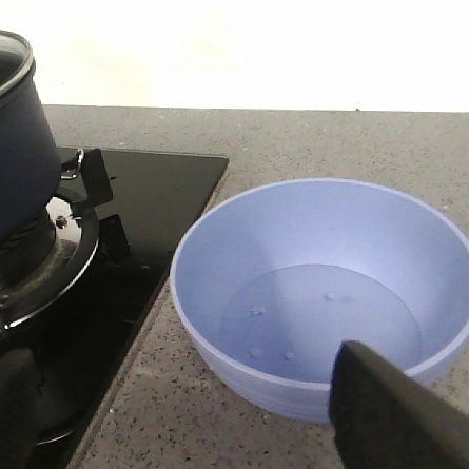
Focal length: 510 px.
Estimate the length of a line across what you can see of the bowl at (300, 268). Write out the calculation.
Physical size ≈ 14.2 cm
Edges: (193, 340), (466, 239)
Size in the image = sqrt((466 - 193)^2 + (340 - 239)^2) = 291 px
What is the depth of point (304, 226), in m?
0.330
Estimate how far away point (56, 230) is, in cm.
41.2
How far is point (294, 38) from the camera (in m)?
0.497
